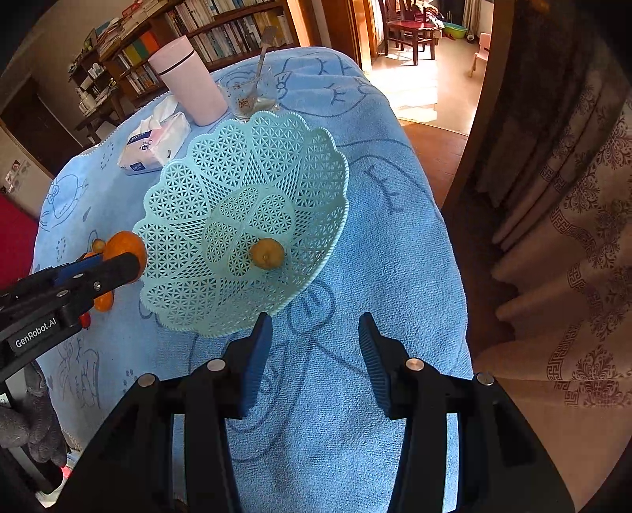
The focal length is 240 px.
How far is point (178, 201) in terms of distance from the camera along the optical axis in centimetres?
23.8

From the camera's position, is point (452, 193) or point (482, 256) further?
point (482, 256)

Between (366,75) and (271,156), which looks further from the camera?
(366,75)

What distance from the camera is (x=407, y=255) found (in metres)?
0.17

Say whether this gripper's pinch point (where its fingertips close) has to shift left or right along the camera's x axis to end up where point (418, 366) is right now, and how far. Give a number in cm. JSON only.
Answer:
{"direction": "right", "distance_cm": 3.6}

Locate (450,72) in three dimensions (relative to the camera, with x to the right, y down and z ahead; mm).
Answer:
(1288, -1753, 1494)

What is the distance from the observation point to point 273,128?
8.56 inches

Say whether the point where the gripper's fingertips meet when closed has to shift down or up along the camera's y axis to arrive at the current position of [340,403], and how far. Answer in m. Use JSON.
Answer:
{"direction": "down", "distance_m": 0.070}

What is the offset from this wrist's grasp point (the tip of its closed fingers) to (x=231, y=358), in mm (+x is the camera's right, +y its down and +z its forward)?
(-33, 2, -45)

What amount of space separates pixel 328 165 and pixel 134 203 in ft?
1.01

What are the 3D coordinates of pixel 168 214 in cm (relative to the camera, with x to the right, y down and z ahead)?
(-15.9, -4.9, 23.0)

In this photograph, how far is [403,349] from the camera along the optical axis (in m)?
0.09

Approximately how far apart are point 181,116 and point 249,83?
0.489ft

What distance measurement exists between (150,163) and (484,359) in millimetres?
988

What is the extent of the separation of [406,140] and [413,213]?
0.09 meters

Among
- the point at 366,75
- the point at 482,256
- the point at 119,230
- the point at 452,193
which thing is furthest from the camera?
the point at 366,75

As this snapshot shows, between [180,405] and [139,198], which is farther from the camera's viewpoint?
[139,198]

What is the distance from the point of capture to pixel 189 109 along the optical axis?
0.962 feet

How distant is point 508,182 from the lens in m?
0.70

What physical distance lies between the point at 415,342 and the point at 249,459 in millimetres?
170

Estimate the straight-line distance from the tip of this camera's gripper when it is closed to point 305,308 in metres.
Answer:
0.06

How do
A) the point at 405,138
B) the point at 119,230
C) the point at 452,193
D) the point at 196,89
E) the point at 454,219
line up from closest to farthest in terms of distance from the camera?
the point at 405,138, the point at 196,89, the point at 119,230, the point at 452,193, the point at 454,219

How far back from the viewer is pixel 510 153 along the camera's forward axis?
62.4 cm

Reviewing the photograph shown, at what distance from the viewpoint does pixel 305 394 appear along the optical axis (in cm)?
16.3

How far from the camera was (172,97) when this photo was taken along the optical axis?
282 millimetres

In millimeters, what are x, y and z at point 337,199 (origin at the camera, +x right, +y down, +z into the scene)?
(18, -45, 177)

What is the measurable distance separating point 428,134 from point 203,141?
1389mm
